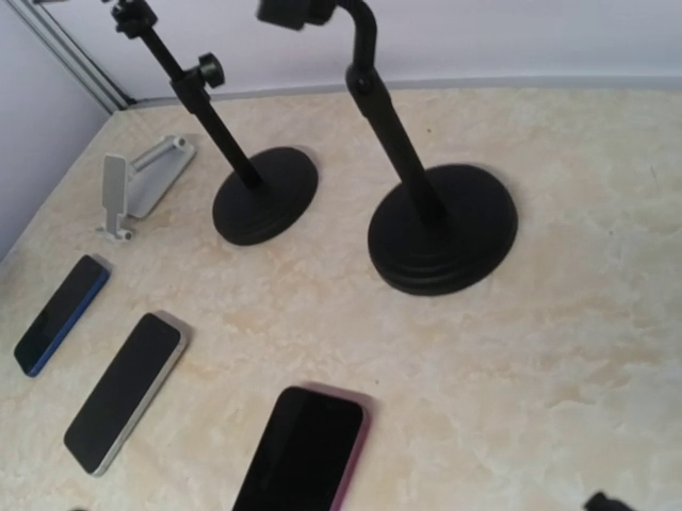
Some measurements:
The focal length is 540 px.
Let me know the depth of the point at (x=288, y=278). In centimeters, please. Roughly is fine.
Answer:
45 cm
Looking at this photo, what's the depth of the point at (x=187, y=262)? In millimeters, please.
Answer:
524 mm
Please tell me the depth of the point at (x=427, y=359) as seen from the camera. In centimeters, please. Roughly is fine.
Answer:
35 cm
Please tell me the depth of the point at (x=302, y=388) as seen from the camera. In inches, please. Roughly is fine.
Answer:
15 in
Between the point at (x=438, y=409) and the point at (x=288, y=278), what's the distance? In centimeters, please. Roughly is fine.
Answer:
18 cm
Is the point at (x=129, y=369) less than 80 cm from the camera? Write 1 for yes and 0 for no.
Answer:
1
